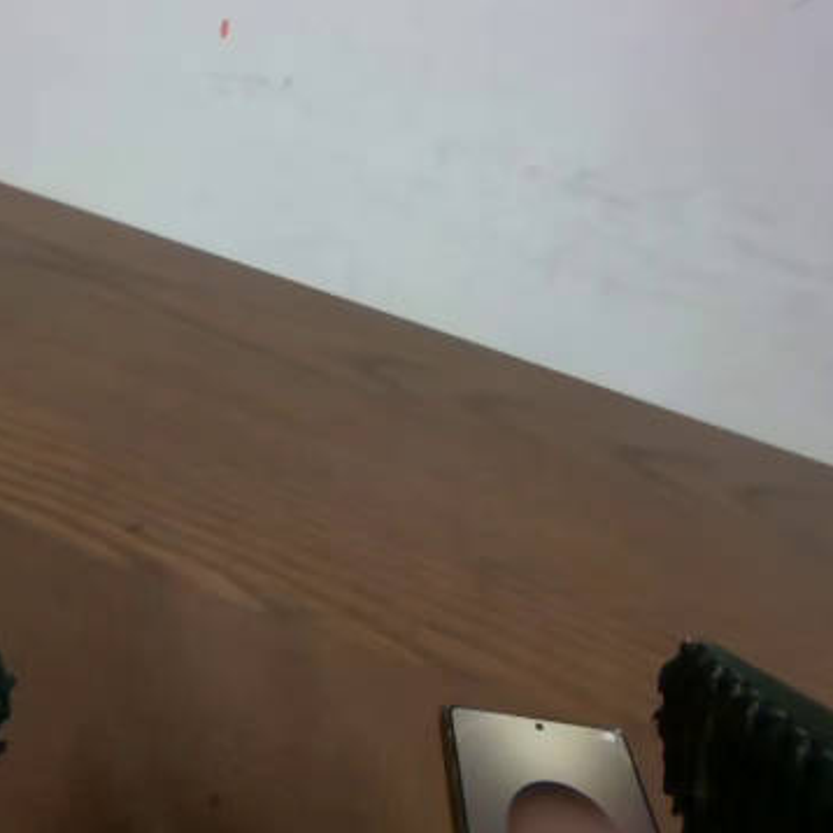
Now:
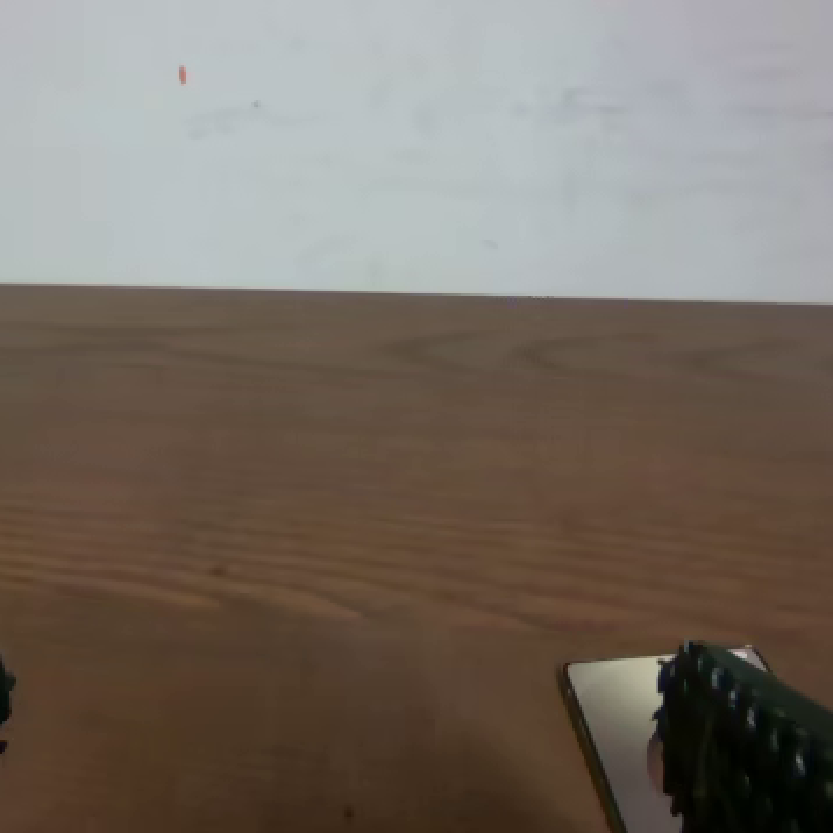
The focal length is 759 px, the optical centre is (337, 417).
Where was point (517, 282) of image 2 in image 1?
[481, 332]
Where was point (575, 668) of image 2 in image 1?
[460, 712]
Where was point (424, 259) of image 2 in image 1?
[401, 283]
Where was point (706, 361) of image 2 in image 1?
[632, 457]
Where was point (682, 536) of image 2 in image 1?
[579, 613]
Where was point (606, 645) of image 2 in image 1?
[490, 698]
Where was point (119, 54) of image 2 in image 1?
out of view
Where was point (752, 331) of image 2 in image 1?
[678, 441]
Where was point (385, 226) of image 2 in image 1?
[374, 240]
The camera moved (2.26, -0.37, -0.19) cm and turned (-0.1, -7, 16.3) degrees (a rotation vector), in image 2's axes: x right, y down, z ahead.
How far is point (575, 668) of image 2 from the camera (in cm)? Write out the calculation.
Match in image 1: (460, 712)
Lens distortion: small
Without the rotation = (460, 712) rotated by (0.1, 7, -16.3) degrees = (638, 659)
Parallax in x = 638 - 575 = 63 px
Pixels from centre = 638 - 337 = 301 px
Depth = (focal length × move right - pixels from centre × move ahead) / parallax = (759 × 2.26 - 301 × (-0.19)) / 63 = (1715.34 - (-57.19)) / 63 = 1772.53 / 63 = 28.1 cm
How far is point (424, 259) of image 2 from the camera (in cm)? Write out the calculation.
Match in image 1: (401, 283)
Lens distortion: small
Without the rotation = (401, 283) rotated by (0.1, 7, -16.3) degrees = (453, 254)
Parallax in x = 453 - 424 = 29 px
Pixels from centre = 453 - 337 = 116 px
Depth = (focal length × move right - pixels from centre × move ahead) / parallax = (759 × 2.26 - 116 × (-0.19)) / 29 = (1715.34 - (-22.04)) / 29 = 1737.38 / 29 = 59.9 cm
